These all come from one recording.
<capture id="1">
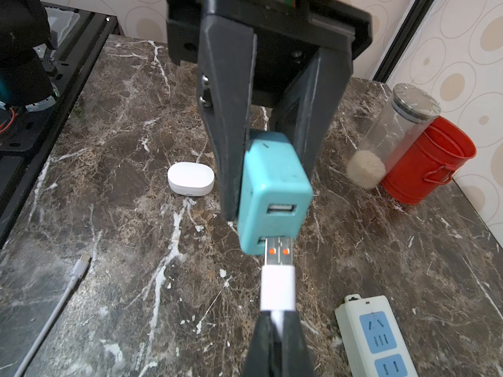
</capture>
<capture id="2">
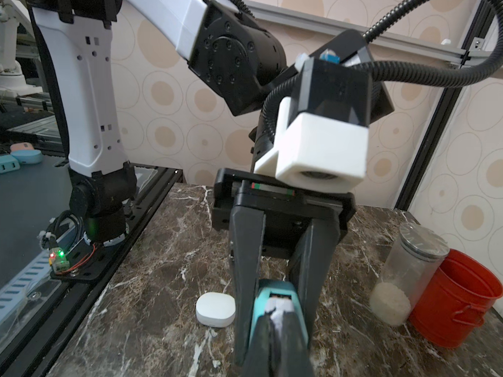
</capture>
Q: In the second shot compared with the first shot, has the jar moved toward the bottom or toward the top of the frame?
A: Toward the bottom.
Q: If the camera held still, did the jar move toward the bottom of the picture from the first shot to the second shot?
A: Yes.
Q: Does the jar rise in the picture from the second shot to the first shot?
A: Yes.
